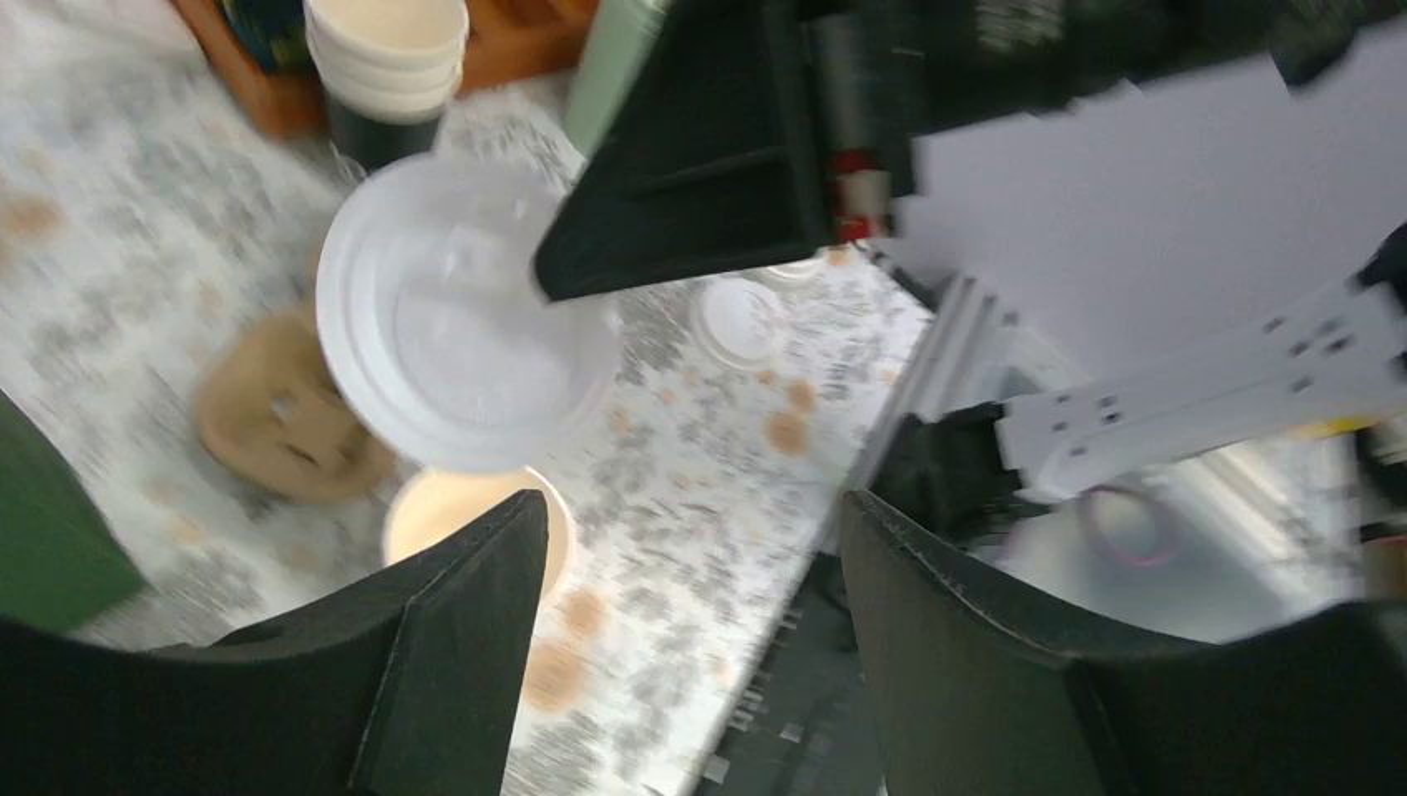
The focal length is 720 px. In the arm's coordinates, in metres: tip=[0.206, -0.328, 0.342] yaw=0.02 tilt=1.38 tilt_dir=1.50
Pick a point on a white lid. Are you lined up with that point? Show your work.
White lid: pixel (472, 365)
Where the gripper would land if lowered straight down: (456, 675)
Gap right in the image ≈ -0.044 m, after correcting for the viewing angle (in raw pixels, the point is right of the landing spot)
Gap up in the image ≈ 0.055 m
Image right, in the arm's axes = (cos(yaw), sin(yaw)) = (cos(0.02), sin(0.02)) = (1.000, 0.020)
Image up, in the arm's axes = (-sin(yaw), cos(yaw)) = (-0.020, 1.000)
Move = gap right × image right + gap up × image up = -0.044 × (1.000, 0.020) + 0.055 × (-0.020, 1.000) = (-0.045, 0.054) m
Goal = tip + move = (0.206, -0.328) + (-0.045, 0.054) = (0.161, -0.274) m
Distance to move = √((-0.045)² + 0.054²) = 0.070 m
Lined up (within 0.02 m)? 0.070 ≥ 0.02, so no
